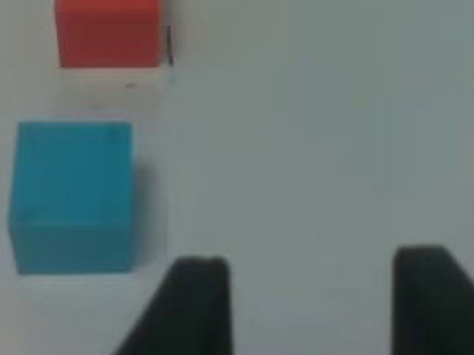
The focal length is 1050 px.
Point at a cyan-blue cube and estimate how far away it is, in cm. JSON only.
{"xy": [69, 212], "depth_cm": 35.4}
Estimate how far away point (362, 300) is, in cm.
38.4
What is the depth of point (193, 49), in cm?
44.8
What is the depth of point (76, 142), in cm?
36.9
